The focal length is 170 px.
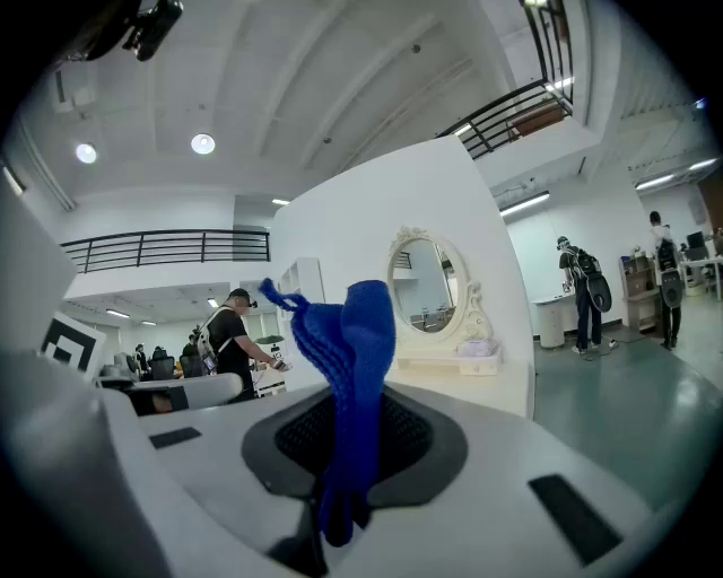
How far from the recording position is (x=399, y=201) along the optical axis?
3.392 ft

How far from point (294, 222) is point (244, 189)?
9.918ft

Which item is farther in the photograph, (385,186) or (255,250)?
(255,250)

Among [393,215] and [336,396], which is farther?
[393,215]

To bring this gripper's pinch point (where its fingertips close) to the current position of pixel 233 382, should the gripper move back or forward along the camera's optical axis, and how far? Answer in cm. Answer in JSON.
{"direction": "forward", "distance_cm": 2.5}

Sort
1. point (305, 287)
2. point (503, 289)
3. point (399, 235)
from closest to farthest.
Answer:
point (503, 289) < point (399, 235) < point (305, 287)

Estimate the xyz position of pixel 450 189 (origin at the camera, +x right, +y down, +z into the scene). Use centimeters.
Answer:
(48.3, -56.0, 78.2)

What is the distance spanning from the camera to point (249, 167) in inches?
142.99

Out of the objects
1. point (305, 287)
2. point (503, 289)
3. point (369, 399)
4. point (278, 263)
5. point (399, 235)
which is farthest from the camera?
point (278, 263)

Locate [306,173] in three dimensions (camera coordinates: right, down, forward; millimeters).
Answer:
(-1685, -3706, 4553)

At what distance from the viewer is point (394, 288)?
1132 mm

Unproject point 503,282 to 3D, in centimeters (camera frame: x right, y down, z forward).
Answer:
(63.9, -4.3, 63.8)

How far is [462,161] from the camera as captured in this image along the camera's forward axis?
70.9 cm

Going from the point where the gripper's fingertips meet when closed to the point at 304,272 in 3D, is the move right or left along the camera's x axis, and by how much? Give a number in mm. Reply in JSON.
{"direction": "left", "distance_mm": 598}

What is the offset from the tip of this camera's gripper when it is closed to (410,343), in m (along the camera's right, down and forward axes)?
(0.319, 0.271, 0.921)

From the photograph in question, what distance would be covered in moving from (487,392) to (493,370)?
12.7 cm

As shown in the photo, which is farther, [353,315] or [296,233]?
[296,233]

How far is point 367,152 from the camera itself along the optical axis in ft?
13.357

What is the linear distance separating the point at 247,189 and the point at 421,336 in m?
5.460

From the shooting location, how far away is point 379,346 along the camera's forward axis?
3.53 inches

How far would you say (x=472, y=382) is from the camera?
1.925 feet

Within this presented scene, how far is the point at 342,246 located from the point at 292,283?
31.84 inches

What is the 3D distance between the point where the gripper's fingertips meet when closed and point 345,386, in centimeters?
2.4

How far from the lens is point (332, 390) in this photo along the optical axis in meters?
0.085

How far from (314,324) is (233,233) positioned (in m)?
4.707

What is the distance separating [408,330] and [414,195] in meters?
0.841

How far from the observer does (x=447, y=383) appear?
2.144ft
